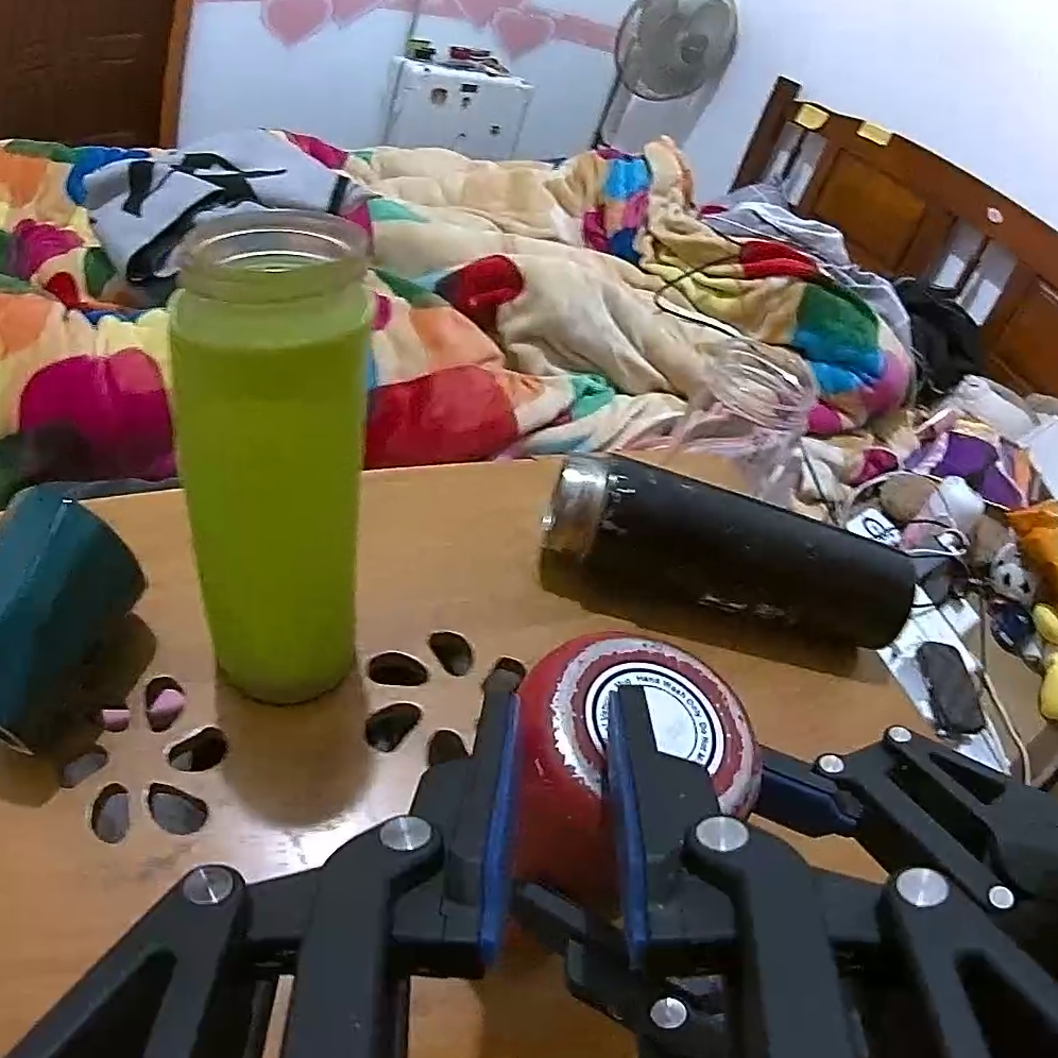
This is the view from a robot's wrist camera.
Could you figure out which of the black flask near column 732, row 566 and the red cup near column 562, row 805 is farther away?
The black flask.
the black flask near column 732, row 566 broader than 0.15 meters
No.
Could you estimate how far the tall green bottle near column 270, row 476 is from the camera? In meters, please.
~0.172 meters.
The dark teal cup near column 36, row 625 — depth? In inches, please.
~6.9 inches.
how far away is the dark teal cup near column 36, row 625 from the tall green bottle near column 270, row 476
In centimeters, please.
~11.7 centimeters.
